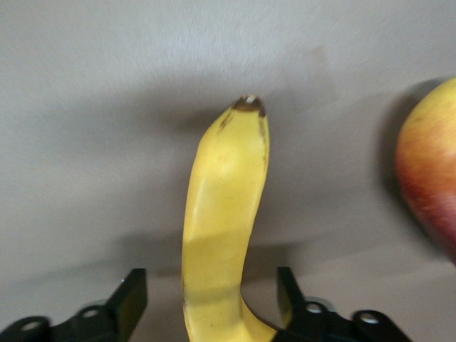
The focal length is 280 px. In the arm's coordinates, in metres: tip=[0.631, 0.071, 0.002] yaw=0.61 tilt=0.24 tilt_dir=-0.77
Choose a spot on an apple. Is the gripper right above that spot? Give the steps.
Apple: at (425, 162)
Where the gripper would land: (212, 278)
Offset right in the image ≈ 0.100 m
Offset up in the image ≈ 0.074 m
Image right, in the arm's axes = (cos(yaw), sin(yaw)) = (cos(0.61), sin(0.61)) = (0.820, 0.573)
Image up, in the arm's axes = (-sin(yaw), cos(yaw)) = (-0.573, 0.820)
Move = offset right × image right + offset up × image up = 0.100 × (0.820, 0.573) + 0.074 × (-0.573, 0.820) = (0.040, 0.118) m
Goal = tip + move = (0.631, 0.071) + (0.040, 0.118) = (0.671, 0.189) m
Length of the move = √(0.040² + 0.118²) = 0.125 m
Lined up (within 0.02 m)? 0.125 ≥ 0.02, so no
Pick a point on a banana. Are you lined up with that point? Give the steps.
Banana: at (230, 164)
Where the gripper would land: (212, 278)
Offset right in the image ≈ 0.011 m
Offset up in the image ≈ 0.075 m
Image right, in the arm's axes = (cos(yaw), sin(yaw)) = (cos(0.61), sin(0.61)) = (0.820, 0.573)
Image up, in the arm's axes = (-sin(yaw), cos(yaw)) = (-0.573, 0.820)
Move = offset right × image right + offset up × image up = 0.011 × (0.820, 0.573) + 0.075 × (-0.573, 0.820) = (-0.034, 0.068) m
Goal = tip + move = (0.631, 0.071) + (-0.034, 0.068) = (0.597, 0.139) m
Length of the move = √((-0.034)² + 0.068²) = 0.076 m
Lined up (within 0.02 m)? 0.076 ≥ 0.02, so no
